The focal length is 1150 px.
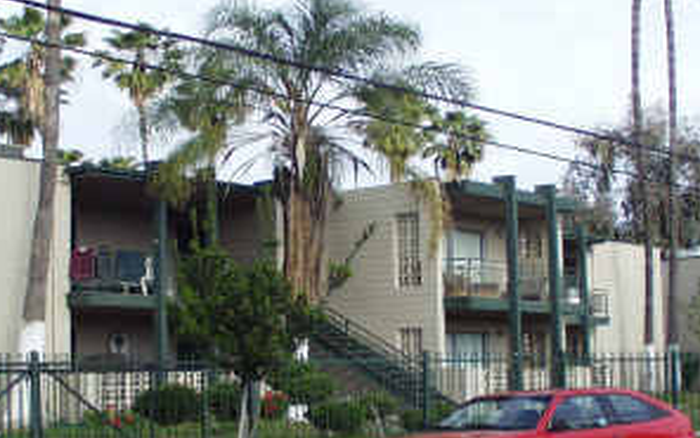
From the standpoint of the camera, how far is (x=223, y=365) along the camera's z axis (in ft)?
50.8

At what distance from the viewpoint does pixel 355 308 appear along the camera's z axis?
30.8 meters

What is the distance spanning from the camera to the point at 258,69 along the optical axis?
79.9 ft

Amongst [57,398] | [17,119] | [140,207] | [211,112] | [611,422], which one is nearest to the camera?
[611,422]

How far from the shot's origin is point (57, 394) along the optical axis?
17.7 metres

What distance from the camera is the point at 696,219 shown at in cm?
5387

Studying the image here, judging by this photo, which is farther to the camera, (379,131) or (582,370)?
(582,370)

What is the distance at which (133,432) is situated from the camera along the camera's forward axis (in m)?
17.8

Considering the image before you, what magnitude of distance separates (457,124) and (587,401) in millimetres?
22638

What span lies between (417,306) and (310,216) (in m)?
5.04

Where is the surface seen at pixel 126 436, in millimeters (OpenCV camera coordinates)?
(-3430, 3337, 17297)

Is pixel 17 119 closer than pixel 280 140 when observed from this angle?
No

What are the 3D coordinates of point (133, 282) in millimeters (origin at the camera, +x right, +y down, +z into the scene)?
(-4986, 1469, 26157)

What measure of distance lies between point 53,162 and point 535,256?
1633cm

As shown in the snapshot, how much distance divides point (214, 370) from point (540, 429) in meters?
6.04

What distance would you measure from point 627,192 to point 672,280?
18.1 m

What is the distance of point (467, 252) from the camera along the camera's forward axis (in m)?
32.2

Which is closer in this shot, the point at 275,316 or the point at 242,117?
the point at 275,316

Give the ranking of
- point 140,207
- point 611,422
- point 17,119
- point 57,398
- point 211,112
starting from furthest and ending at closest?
point 17,119 > point 140,207 > point 211,112 > point 57,398 > point 611,422

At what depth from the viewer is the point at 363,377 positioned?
85.6ft

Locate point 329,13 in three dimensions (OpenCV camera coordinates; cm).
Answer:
(-44, -435, 2456)

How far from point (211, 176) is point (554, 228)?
1086cm

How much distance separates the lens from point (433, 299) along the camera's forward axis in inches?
1141
